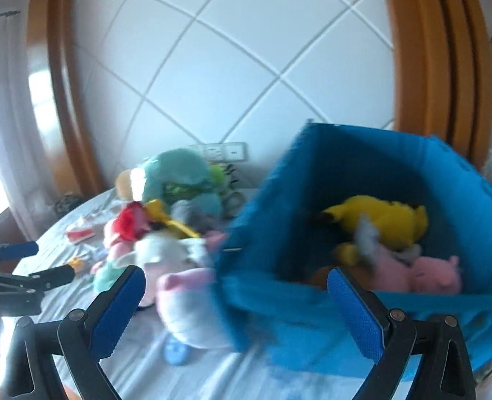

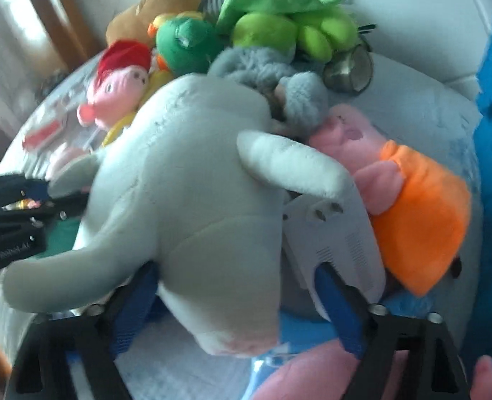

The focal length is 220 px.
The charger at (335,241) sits 5.7 inches from the camera.
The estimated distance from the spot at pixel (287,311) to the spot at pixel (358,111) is 7.8 inches.
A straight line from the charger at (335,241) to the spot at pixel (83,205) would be 7.5 inches long.
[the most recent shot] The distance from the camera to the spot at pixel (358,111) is 7.5 inches.
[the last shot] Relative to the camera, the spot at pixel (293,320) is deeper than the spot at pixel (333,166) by 2.2 inches.
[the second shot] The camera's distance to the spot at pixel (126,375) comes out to 5.8 inches.
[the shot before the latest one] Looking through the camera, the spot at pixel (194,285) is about 12.6 inches away.
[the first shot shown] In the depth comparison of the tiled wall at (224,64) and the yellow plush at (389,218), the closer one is the yellow plush.
